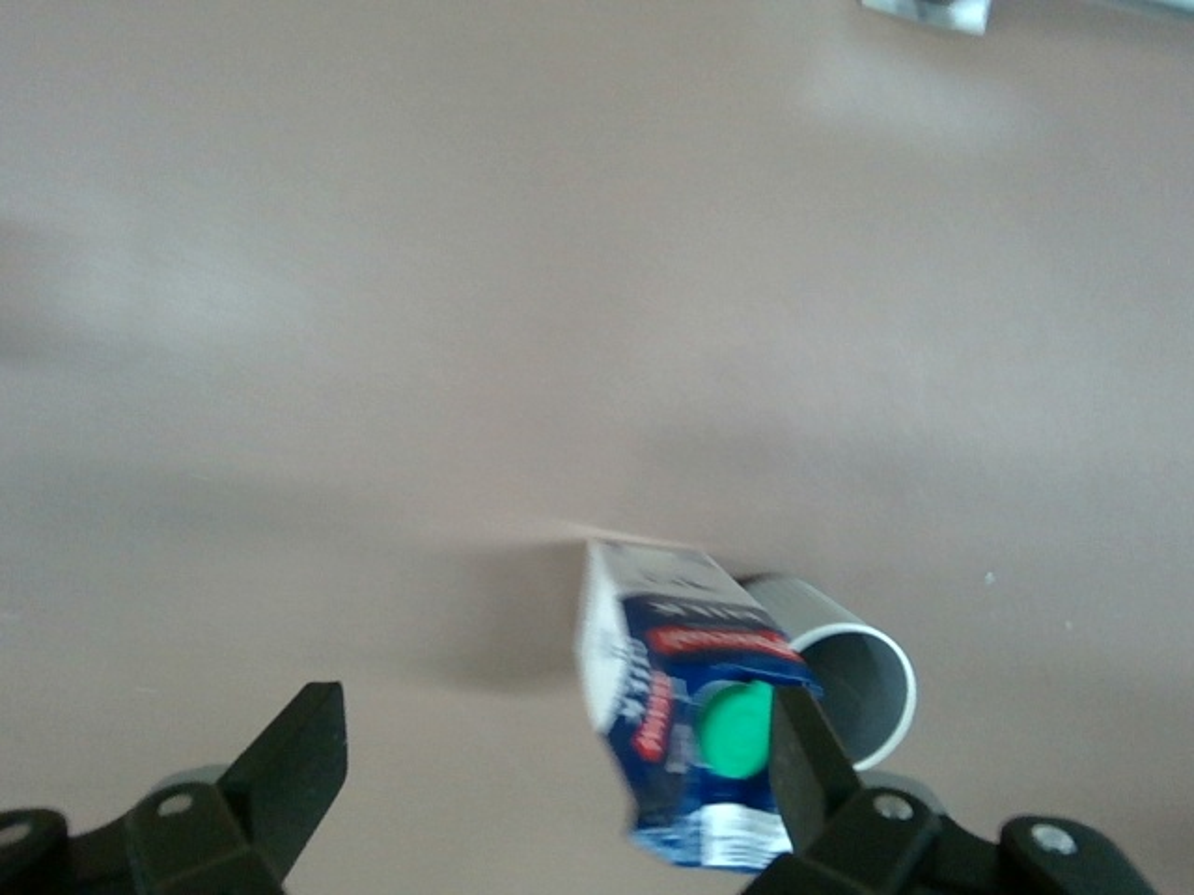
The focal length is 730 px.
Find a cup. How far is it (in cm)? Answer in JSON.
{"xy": [849, 655], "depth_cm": 42.2}
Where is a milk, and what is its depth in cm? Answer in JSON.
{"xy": [687, 728], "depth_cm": 26.3}
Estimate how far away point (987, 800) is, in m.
0.496
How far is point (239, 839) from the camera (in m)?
0.092
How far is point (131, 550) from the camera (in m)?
0.410
